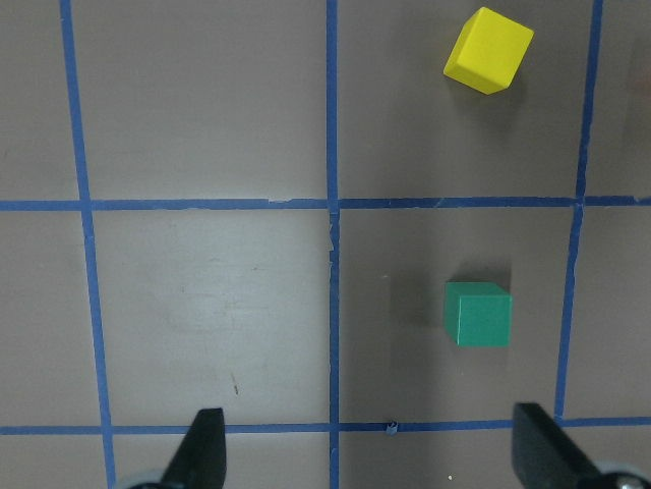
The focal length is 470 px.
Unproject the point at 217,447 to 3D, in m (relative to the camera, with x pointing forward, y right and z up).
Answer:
(0.136, -0.032, -0.058)

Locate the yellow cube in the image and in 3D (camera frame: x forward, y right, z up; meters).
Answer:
[489,51], at (0.387, 0.132, 0.160)

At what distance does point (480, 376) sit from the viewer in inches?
19.47

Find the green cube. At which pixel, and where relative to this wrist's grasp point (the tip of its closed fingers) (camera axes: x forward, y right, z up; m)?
[478, 314], offset (0.269, 0.124, -0.004)

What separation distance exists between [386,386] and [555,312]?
0.190 m

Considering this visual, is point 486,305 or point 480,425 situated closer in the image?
point 486,305

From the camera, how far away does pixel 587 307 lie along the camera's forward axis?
0.483 metres

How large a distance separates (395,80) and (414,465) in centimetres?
39.9

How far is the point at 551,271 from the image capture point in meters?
0.475

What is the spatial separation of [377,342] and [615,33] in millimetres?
370

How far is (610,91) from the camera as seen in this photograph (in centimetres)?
44.4

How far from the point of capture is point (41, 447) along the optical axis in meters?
0.499

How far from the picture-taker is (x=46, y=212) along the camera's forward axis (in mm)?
453

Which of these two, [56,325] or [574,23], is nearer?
[574,23]

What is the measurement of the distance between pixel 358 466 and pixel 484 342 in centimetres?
20.1

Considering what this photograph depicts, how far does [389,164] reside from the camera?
1.483 feet

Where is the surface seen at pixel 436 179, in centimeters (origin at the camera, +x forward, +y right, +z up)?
(45.6, 10.5, 6.4)

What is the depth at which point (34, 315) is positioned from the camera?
47.2 centimetres

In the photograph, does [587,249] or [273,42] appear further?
[587,249]
